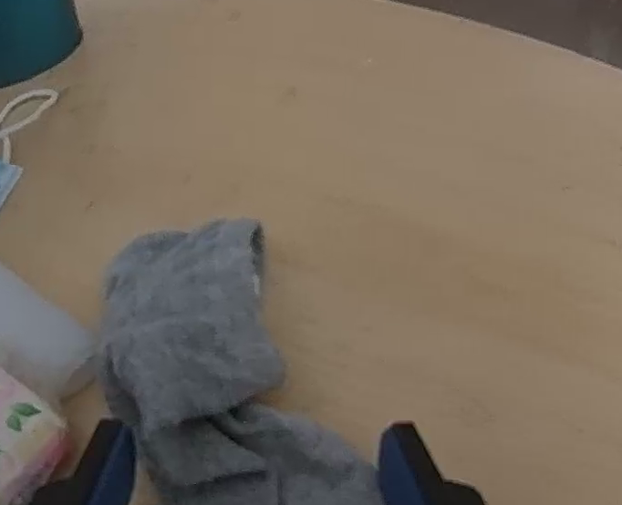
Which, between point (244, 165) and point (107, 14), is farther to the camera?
point (107, 14)

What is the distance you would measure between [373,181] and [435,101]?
0.223 ft

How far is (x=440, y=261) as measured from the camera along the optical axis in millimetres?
185

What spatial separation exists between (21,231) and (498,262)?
17.4 cm

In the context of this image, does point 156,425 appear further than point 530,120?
No

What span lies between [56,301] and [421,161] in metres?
0.15

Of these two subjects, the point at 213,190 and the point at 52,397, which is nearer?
the point at 52,397

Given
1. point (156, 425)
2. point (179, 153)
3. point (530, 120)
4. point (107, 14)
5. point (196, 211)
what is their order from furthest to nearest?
1. point (107, 14)
2. point (530, 120)
3. point (179, 153)
4. point (196, 211)
5. point (156, 425)

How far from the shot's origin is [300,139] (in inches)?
8.94

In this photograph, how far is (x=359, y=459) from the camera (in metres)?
0.12

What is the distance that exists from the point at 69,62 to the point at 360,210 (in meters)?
0.19

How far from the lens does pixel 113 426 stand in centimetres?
10.2

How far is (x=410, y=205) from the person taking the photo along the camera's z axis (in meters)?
0.20

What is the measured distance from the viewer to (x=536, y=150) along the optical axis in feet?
0.75

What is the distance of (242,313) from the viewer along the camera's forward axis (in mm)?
144

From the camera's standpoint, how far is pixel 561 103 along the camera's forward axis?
0.841 feet

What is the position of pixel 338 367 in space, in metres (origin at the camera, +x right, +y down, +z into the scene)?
(0.008, 0.033, 0.157)

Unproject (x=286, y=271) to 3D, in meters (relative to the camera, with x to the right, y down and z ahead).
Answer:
(-0.008, 0.006, 0.180)

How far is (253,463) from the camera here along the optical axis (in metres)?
0.12

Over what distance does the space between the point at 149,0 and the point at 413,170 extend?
0.750 feet

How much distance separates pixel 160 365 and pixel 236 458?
0.094 feet

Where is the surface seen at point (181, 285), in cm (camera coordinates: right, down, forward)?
(-3.5, 0.9, 14.9)

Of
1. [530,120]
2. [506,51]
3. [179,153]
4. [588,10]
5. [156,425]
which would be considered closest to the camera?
[156,425]
